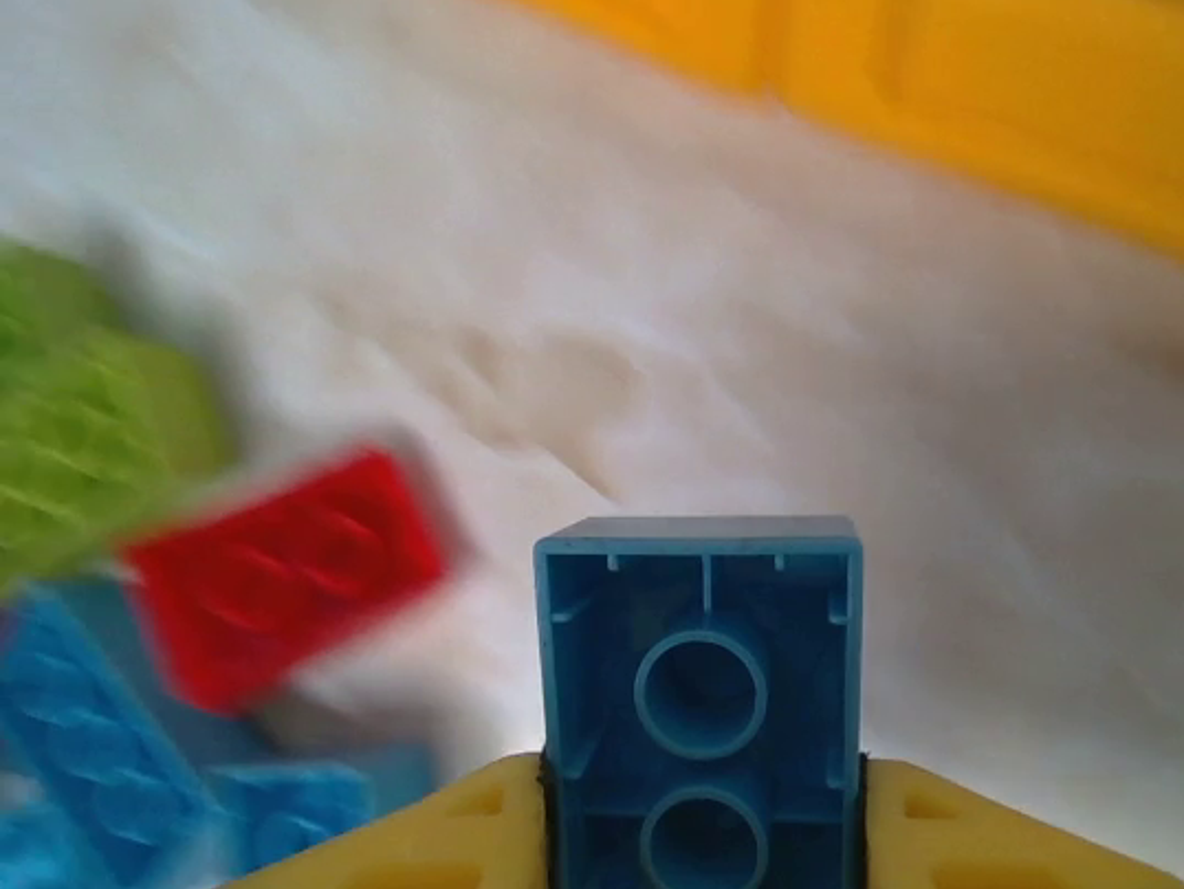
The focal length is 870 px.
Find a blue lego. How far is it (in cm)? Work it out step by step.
Location: (700, 639)
Opposite edges: (549, 760), (859, 760)
Apparent size = 859 - 549 = 310 px
Real size ≈ 3.0 cm
Depth = focal length × real size / apparent size = 870 × 3.0 / 310 = 8.4 cm
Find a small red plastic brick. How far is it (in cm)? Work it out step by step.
Location: (247, 595)
Opposite edges: (259, 503), (322, 651)
Apparent size = √((322 - 259)² + (651 - 503)²) = 161 px
Real size ≈ 3.0 cm
Depth = focal length × real size / apparent size = 870 × 3.0 / 161 = 16.2 cm
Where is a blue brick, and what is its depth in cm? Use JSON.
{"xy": [84, 716], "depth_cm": 17.1}
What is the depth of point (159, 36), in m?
0.201
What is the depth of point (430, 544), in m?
0.165
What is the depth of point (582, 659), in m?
0.089
